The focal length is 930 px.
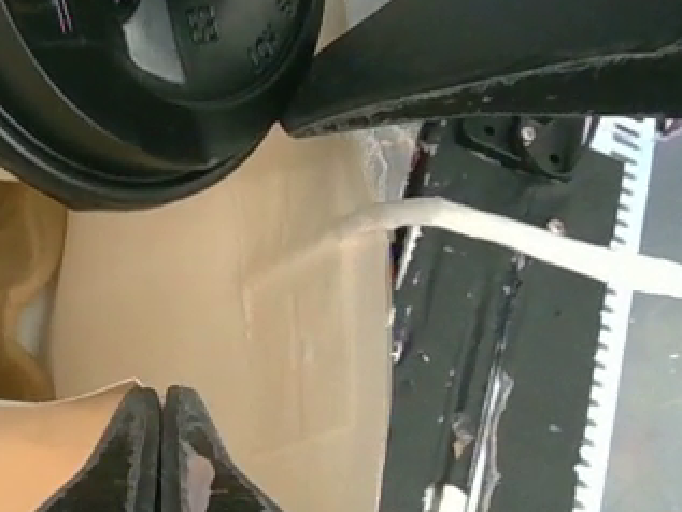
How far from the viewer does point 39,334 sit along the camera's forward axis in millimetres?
361

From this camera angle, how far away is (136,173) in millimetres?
154

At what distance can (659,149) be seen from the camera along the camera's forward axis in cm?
58.6

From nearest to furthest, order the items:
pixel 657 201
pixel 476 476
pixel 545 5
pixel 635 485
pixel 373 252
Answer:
pixel 545 5 → pixel 373 252 → pixel 476 476 → pixel 635 485 → pixel 657 201

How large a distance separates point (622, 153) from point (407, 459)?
0.235 meters

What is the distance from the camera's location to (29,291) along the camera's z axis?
0.364m

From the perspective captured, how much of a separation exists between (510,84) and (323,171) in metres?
0.060

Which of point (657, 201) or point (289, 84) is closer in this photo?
point (289, 84)

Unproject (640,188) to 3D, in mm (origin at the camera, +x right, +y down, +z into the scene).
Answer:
(166, -38, 569)

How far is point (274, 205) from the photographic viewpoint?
0.214 metres

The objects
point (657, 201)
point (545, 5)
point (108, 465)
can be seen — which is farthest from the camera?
point (657, 201)

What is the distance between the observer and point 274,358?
0.208 metres

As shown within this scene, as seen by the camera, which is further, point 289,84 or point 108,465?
point 289,84

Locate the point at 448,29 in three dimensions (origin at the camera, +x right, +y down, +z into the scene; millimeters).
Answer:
(17, -39, 166)

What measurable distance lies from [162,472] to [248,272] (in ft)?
0.365

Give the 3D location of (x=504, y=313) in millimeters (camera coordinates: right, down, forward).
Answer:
(81, 30, 501)

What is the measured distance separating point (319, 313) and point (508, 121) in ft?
1.201

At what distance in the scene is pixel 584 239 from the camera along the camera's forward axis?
1.763ft

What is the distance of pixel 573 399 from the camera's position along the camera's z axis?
19.54 inches

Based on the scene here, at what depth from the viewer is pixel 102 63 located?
0.144 metres

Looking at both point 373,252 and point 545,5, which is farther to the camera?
point 373,252

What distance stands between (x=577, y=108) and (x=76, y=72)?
0.254 ft
